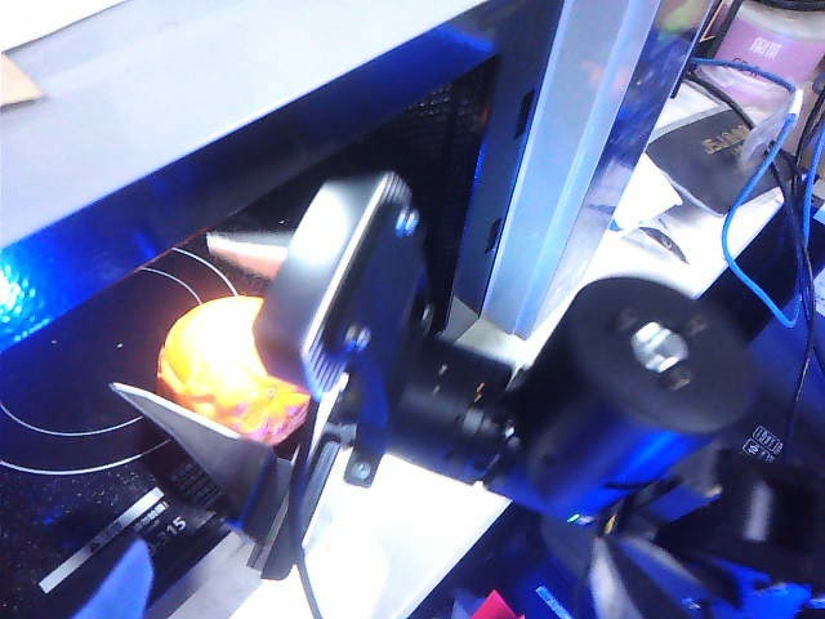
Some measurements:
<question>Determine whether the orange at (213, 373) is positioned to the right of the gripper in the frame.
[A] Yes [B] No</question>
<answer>B</answer>
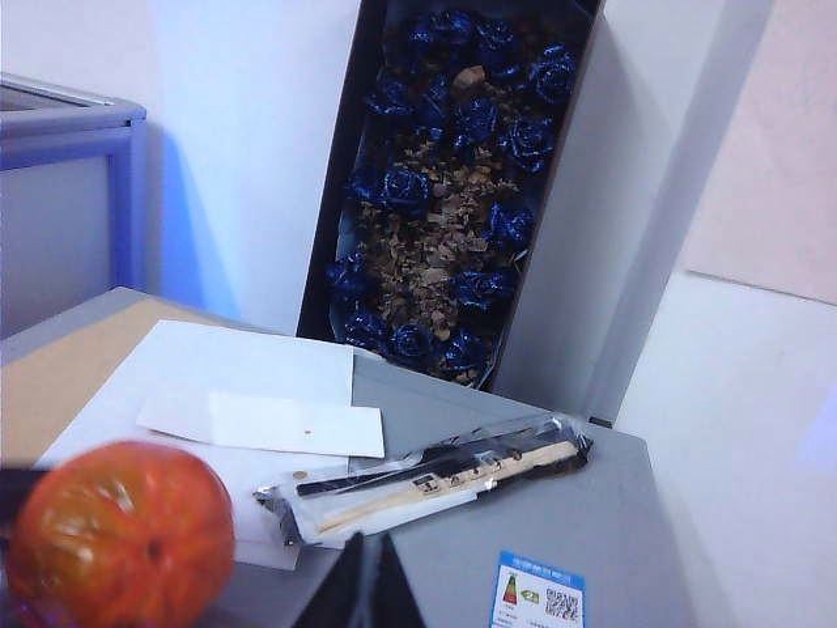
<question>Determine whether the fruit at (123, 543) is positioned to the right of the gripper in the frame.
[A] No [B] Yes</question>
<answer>A</answer>
